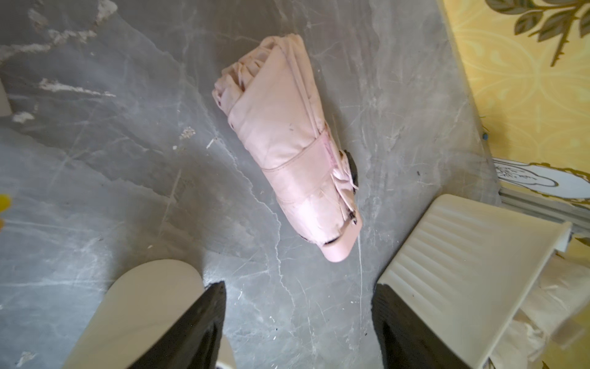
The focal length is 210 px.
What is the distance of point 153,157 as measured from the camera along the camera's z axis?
13.9 cm

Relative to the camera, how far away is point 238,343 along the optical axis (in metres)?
0.226

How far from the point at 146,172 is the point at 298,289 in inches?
7.77

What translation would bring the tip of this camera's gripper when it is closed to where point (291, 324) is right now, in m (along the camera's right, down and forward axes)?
(-0.006, 0.122, 0.165)

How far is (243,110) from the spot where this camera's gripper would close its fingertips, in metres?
0.093

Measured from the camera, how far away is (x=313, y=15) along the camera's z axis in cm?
16.3

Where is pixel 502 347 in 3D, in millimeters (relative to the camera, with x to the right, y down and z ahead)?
(213, 164, 212)

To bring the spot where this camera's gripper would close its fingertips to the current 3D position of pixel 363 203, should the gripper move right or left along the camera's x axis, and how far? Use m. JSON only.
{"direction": "right", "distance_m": 0.085}

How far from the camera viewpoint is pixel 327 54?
7.04 inches

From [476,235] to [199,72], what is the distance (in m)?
0.360

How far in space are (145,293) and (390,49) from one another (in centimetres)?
28.1

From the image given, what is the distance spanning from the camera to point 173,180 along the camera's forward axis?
14.8 centimetres

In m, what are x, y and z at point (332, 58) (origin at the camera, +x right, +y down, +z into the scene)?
(0.032, -0.100, 0.182)

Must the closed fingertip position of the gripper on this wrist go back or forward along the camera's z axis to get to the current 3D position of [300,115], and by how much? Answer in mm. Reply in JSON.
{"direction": "forward", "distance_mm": 33}

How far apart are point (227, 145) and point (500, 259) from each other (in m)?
0.327

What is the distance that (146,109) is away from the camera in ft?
0.425

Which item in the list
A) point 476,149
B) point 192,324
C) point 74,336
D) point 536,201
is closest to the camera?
point 192,324

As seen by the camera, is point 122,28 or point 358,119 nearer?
point 122,28

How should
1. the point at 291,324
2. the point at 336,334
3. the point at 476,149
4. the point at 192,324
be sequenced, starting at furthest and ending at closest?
the point at 476,149 > the point at 336,334 > the point at 291,324 > the point at 192,324

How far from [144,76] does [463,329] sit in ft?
1.213

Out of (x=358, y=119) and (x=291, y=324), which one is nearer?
(x=358, y=119)

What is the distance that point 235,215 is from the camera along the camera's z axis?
0.180m

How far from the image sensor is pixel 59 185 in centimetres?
12.0

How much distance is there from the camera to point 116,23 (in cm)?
11.2

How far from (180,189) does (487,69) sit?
1.379 ft

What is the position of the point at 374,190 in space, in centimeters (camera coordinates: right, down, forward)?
(10.1, 1.4, 26.5)

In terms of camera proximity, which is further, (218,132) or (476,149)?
(476,149)
